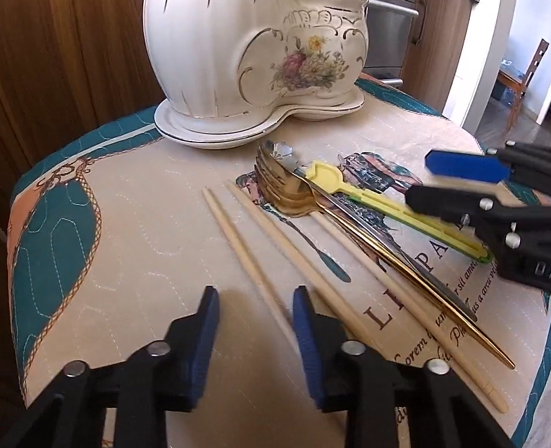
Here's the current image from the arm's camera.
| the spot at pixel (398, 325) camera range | 12 cm |
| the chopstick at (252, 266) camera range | 14 cm |
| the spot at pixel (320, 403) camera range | 6 cm |
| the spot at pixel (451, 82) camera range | 90 cm |
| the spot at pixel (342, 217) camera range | 17 cm |
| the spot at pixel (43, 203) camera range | 15 cm |
